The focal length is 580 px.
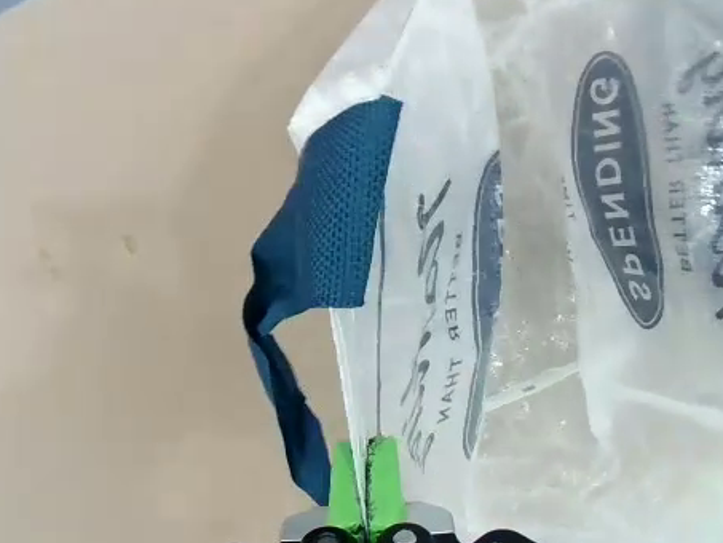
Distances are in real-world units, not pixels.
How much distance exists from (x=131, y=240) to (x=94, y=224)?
1.09 inches

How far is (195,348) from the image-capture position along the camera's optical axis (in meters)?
0.367

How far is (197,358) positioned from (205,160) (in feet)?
0.424

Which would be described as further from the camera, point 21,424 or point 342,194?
point 21,424

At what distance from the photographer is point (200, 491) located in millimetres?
371

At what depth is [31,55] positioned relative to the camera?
33.2cm

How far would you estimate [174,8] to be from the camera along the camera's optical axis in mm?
352

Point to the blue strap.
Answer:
(296, 265)

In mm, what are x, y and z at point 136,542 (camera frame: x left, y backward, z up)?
(165, -362, -191)

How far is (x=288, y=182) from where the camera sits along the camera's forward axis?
37.5 centimetres

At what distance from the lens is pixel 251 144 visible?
0.368 metres

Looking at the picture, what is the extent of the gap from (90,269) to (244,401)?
5.37 inches

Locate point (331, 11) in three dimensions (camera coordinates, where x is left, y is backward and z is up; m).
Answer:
(0.022, -0.374, 0.181)

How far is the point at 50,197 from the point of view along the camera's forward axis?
0.341 m

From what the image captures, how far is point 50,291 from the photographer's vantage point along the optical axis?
34.4cm

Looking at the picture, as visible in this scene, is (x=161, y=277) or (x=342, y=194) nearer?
(x=342, y=194)

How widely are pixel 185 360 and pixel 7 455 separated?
0.154 m
